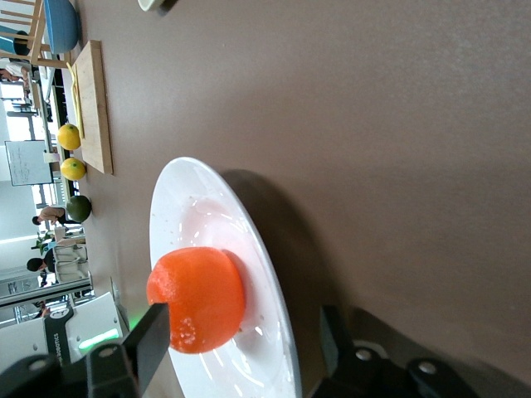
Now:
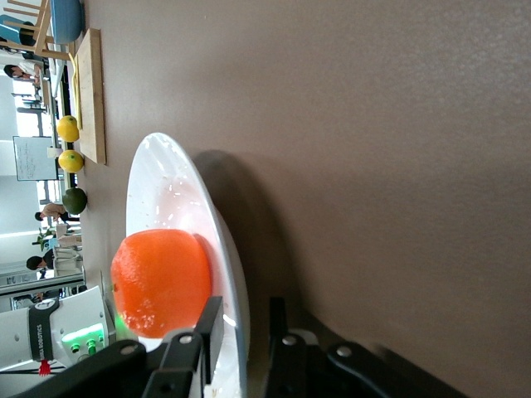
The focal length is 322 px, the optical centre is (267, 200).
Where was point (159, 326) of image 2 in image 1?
[201, 342]
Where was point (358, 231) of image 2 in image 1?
[394, 256]
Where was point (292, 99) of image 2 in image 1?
[322, 130]
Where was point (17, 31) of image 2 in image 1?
[11, 40]
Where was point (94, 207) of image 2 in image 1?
[100, 215]
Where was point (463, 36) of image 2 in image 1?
[493, 93]
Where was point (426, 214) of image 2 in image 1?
[460, 245]
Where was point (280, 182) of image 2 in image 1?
[312, 206]
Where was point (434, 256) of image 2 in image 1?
[469, 282]
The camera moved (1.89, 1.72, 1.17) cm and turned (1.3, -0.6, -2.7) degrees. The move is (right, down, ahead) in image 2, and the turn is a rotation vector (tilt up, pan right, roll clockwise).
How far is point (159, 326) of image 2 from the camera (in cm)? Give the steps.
In image 1: (201, 342)
Lens distortion: small
With the camera's turn undone = (201, 342) rotated by (-1.3, 0.6, 2.7) degrees = (197, 347)
Parallax in x = 197 − 159 = 38 px
Pixels from centre = 197 − 267 = -70 px
Depth = (focal length × move right − pixels from centre × move ahead) / parallax = (322 × 1.89 − (-70) × 1.17) / 38 = (608.58 − (-81.9)) / 38 = 690.48 / 38 = 18.2 cm
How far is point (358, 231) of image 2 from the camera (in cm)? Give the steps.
In image 1: (394, 256)
Lens distortion: small
With the camera's turn undone = (394, 256) rotated by (-1.3, 0.6, 2.7) degrees = (396, 270)
Parallax in y = 270 − 231 = 39 px
Pixels from centre = 270 − 200 = 70 px
Depth = (focal length × move down − pixels from centre × move ahead) / parallax = (322 × 1.72 − 70 × 1.17) / 39 = (553.84 − 81.9) / 39 = 471.94 / 39 = 12.1 cm
